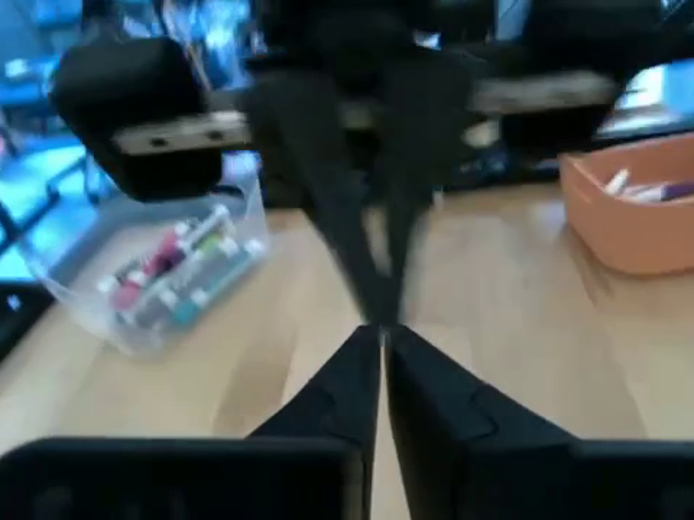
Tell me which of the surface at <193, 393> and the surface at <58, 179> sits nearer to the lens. surface at <193, 393>
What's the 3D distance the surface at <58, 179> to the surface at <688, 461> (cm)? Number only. 381.9
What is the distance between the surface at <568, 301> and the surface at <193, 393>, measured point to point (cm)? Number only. 30.6
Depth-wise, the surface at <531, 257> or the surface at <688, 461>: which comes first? surface at <688, 461>
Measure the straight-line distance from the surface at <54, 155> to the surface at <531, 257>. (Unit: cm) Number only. 361.7
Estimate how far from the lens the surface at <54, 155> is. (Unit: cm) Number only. 320.3
